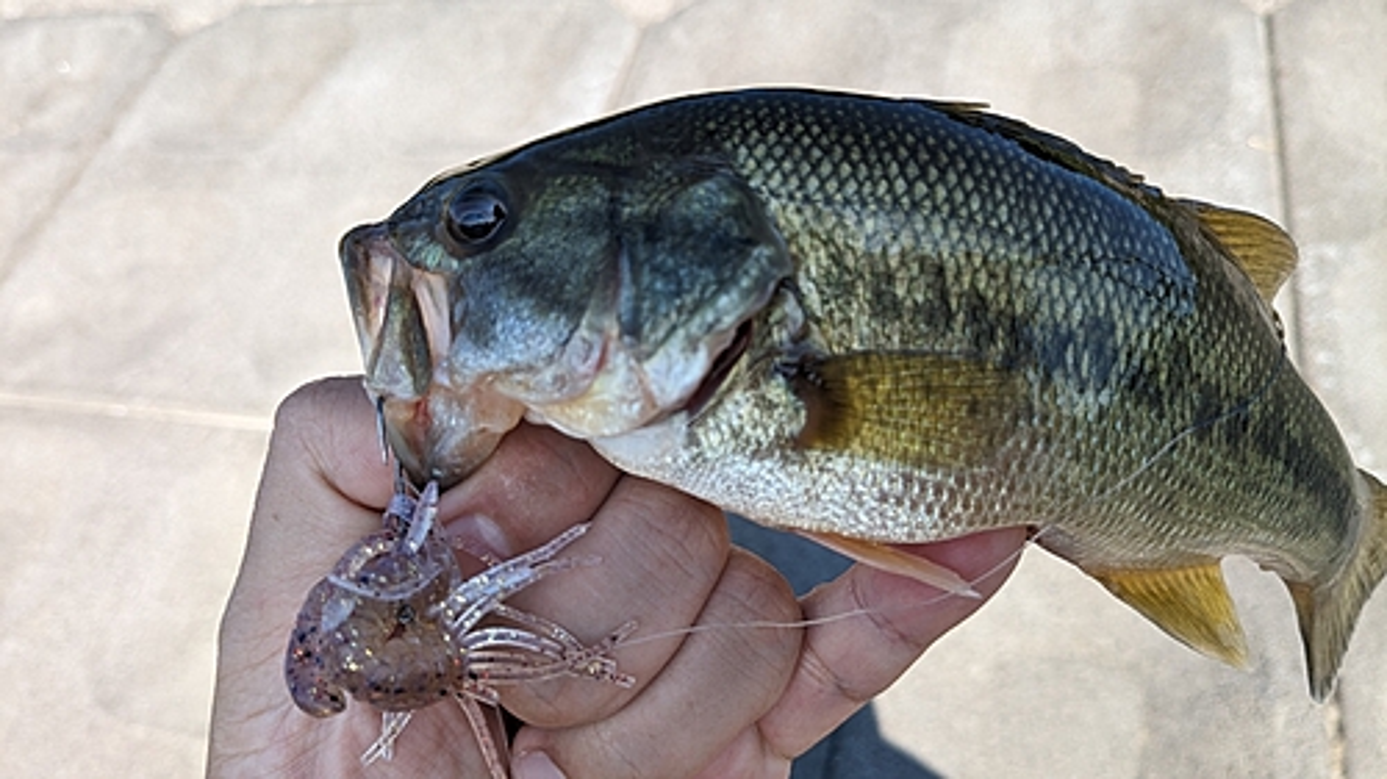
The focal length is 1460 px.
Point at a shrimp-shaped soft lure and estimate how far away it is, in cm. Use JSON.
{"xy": [431, 627], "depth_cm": 18.2}
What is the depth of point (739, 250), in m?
0.181
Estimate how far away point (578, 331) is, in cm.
18.1
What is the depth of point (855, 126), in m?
0.188
